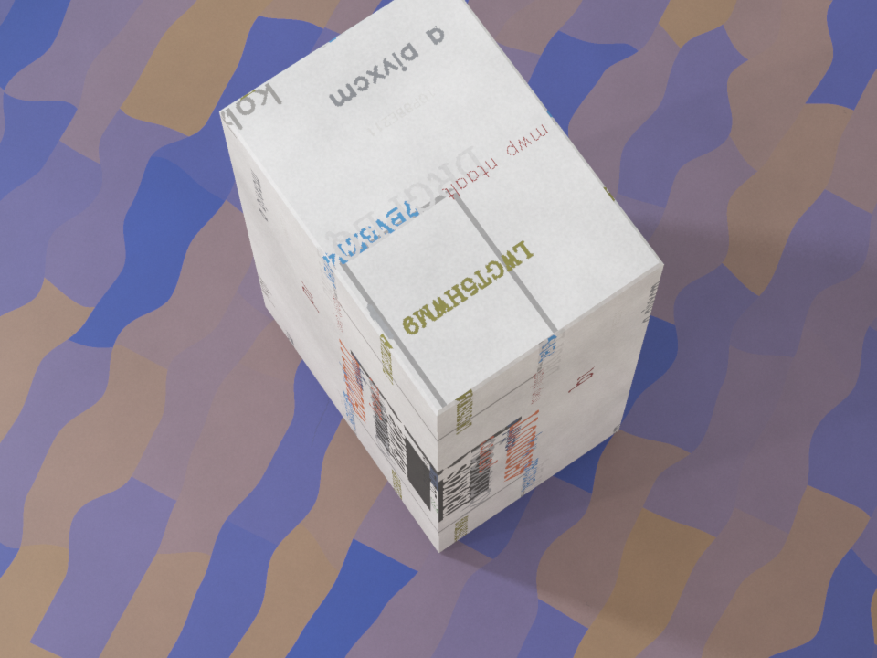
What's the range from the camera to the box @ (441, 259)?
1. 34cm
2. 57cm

2

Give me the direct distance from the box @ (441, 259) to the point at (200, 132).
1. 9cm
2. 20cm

2

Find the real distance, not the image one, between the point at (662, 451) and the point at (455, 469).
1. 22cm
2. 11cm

2

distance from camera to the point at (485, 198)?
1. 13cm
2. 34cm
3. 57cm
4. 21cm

3

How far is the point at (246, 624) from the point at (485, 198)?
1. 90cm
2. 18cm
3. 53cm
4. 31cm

2

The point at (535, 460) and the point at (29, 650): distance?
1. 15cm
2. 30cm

1

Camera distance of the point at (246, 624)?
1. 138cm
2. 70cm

2

